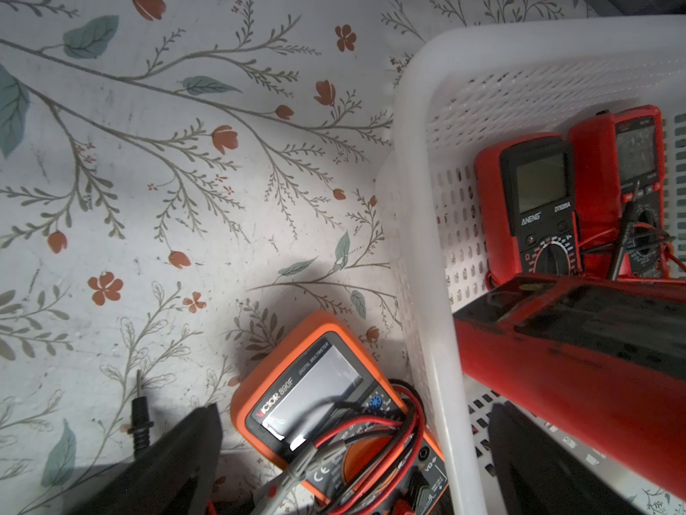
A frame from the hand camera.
What's the depth to the spot at x=576, y=102?
=> ~8.3 inches.
How far off is the spot at x=51, y=252 from whoever took this picture?
=> ~6.1 inches.
Tell me how far into the scene the spot at x=105, y=122 sits, measured from the camera.
=> ~6.3 inches.
Give me the range from the camera to the spot at x=540, y=208.
=> ~8.9 inches.
What distance separates the spot at x=553, y=237 from the camera?
=> ~9.2 inches.
